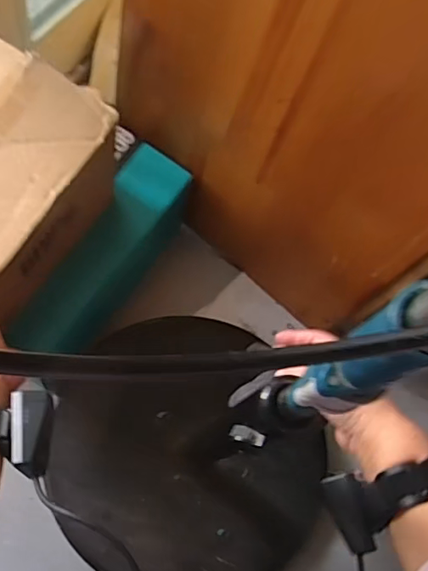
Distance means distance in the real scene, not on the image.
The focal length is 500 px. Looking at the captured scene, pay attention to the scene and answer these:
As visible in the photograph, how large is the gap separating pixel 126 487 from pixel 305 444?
246mm

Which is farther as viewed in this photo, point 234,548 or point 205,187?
point 205,187

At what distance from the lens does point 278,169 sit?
25.10 inches

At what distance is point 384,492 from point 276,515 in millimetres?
255

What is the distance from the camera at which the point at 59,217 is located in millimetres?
563

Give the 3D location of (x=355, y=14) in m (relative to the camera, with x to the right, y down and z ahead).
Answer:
(0.097, -0.183, 0.486)

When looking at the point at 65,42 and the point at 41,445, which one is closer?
the point at 41,445

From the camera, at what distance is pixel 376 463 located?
1.414 feet

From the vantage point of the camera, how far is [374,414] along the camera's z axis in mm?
441

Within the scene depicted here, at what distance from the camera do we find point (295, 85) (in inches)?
21.94

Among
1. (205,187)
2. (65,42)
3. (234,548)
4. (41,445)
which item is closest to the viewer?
(41,445)

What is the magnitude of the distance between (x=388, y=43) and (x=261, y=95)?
0.134 m

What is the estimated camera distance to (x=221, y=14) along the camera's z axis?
0.558m

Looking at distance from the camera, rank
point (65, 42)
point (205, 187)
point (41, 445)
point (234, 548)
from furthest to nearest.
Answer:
point (65, 42)
point (205, 187)
point (234, 548)
point (41, 445)

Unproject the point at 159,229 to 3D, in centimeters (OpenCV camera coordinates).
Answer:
(-7.5, -5.6, 69.3)

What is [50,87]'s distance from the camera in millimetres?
569

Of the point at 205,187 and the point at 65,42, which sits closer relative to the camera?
the point at 205,187

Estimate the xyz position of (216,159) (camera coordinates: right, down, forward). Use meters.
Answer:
(-0.005, -0.129, 0.682)

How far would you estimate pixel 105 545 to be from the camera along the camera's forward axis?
1.817 ft

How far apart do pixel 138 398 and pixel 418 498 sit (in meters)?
0.347

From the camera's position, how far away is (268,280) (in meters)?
0.765

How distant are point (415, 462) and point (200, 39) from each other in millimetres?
446

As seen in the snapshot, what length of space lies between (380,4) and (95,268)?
34.4cm
